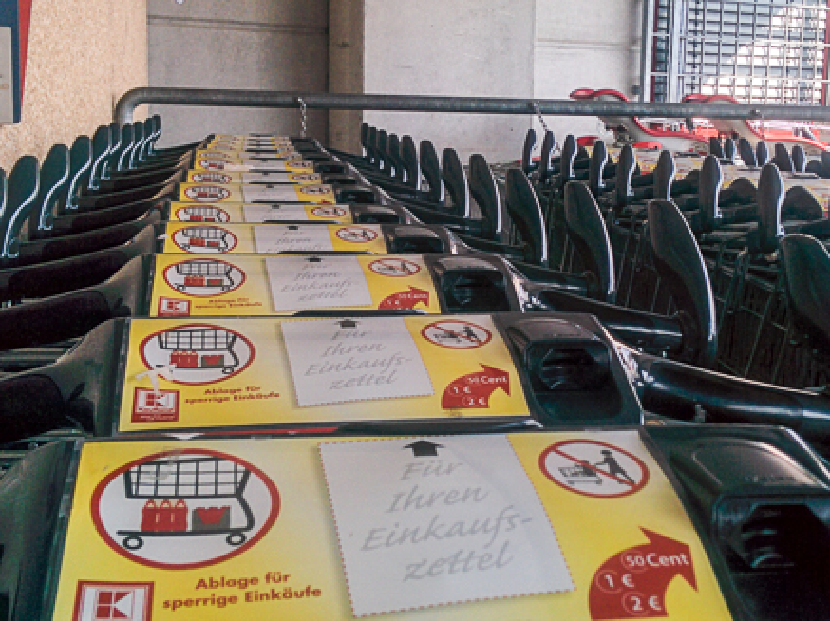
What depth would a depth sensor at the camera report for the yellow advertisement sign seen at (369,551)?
About 558 millimetres
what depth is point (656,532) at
About 579 millimetres
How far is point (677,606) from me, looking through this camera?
About 549 millimetres
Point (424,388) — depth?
About 832 millimetres
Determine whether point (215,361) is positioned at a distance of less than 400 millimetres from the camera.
No
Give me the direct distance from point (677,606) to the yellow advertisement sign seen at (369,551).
About 118 millimetres
